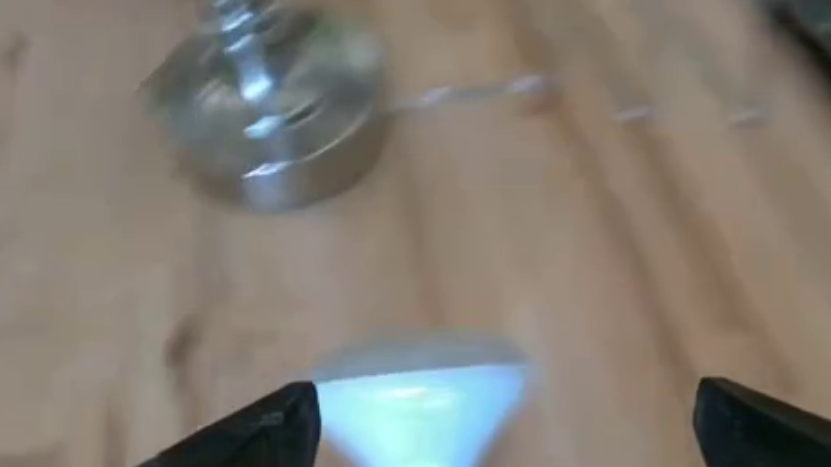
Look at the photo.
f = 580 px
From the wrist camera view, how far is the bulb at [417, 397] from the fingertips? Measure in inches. ~4.4 inches
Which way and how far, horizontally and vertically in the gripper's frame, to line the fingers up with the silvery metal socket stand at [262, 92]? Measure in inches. left: 4.3 inches, up: 2.3 inches
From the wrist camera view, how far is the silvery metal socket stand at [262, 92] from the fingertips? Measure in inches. ~10.0 inches
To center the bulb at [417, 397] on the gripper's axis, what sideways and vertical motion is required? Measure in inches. left: 1.0 inches, down: 1.9 inches
